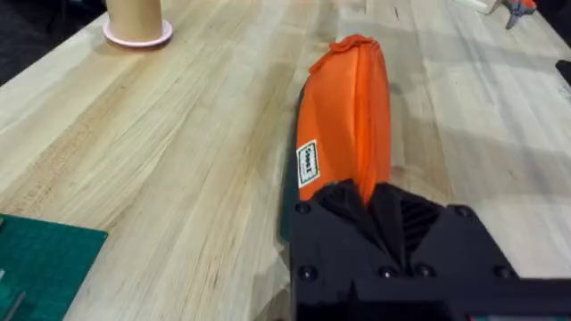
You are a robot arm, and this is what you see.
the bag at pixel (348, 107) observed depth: 0.228 meters.
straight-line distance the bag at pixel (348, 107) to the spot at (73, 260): 0.213 meters.
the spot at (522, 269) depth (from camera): 0.270 meters.
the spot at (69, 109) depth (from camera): 0.309 meters.
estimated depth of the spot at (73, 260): 0.216 meters.
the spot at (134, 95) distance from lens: 0.337 meters.
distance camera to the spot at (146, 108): 0.326 meters.
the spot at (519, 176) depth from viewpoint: 0.349 meters.
